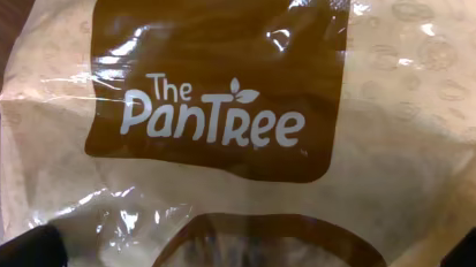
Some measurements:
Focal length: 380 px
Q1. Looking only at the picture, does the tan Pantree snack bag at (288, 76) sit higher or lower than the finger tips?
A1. higher

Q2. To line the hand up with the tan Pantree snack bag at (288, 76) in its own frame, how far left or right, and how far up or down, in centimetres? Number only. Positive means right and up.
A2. (0.9, 3.3)

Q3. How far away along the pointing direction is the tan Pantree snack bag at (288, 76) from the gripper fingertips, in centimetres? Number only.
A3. 3.5

